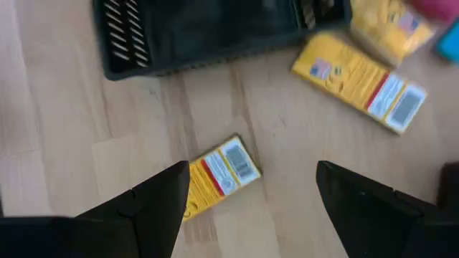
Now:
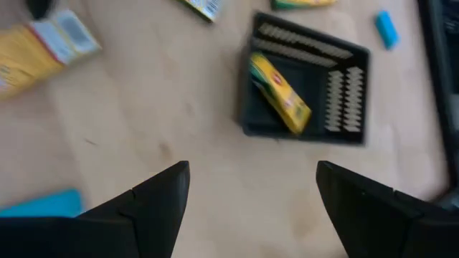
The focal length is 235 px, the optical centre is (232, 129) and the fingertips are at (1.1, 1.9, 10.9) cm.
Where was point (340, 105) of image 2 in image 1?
out of view
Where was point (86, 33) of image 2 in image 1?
[249, 161]
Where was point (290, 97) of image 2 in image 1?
out of view
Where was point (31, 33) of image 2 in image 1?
[203, 167]
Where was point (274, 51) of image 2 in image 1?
out of view
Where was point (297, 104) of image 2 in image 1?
out of view
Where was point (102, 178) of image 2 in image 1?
out of view
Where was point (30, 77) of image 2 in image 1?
[200, 209]
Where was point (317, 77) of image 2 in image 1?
out of view
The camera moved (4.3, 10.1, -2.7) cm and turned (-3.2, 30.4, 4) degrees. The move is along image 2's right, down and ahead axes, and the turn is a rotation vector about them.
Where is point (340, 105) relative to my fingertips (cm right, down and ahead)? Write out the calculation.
In image 1: out of view, so can't triangulate
Estimated depth ≈ 28.9 cm
Right of the camera = (x - centre x) · depth / focal length = (340 - 232) · 28.9 / 235 = 13.3 cm
Down from the camera = (y - centre y) · depth / focal length = (105 - 129) · 28.9 / 235 = -3.0 cm
From the fingertips = (right, down, depth) - fingertips = (13.3, -3.0, 28.9) - (1.1, 1.9, 10.9) = (12.2, -4.9, 18.0) cm
Between the fingers? no
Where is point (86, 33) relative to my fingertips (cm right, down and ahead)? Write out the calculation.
In image 1: (249, 161)
Lens distortion: small
Without the rotation = (249, 161) rotated by (3.2, -30.4, -4) degrees = (119, 154)
Parallax in y = 154 - 33 = 121 px
Pixels from centre = 154 - 129 = 25 px
Depth = (focal length · move down - pixels from centre · move ahead) / parallax = (235 · 10.1 - 25 · (-2.7)) / 121 = (2373.5 - (-67.5)) / 121 = 2441 / 121 = 20.2 cm
Right of the camera ≈ -12.7 cm
Down from the camera ≈ -8.4 cm
From the fingertips = (right, down, depth) - fingertips = (-12.7, -8.4, 20.2) - (1.1, 1.9, 10.9) = (-13.8, -10.3, 9.3) cm
Between the fingers? no
